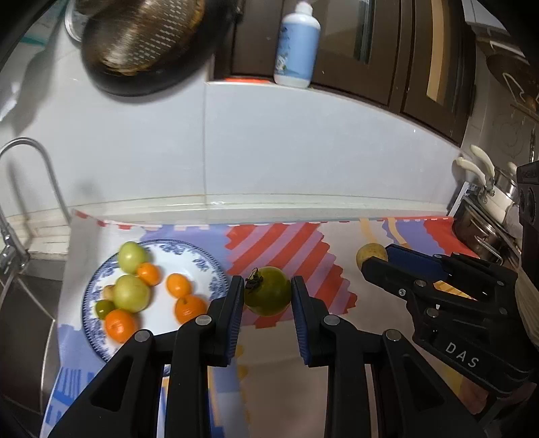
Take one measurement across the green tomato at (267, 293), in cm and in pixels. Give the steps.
Actual size: about 2.9 cm
Opposite edges: (267, 266), (267, 316)
Size in the image = 316 - 266 = 50 px
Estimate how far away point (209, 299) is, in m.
0.24
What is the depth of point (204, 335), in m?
0.07
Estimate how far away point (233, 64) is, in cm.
26.1
